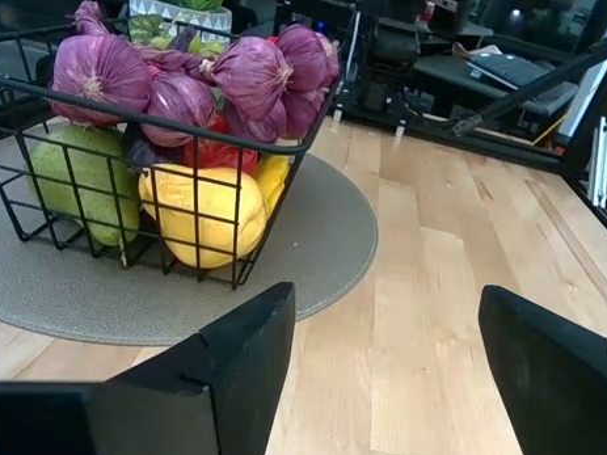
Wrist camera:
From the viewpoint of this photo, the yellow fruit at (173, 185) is twenty-eight centimetres away.
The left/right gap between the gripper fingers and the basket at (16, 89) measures nineteen centimetres to the left.
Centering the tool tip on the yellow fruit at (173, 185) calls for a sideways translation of thirteen centimetres to the left.
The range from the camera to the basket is twenty-two centimetres.
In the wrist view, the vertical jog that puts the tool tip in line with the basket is five centimetres up.
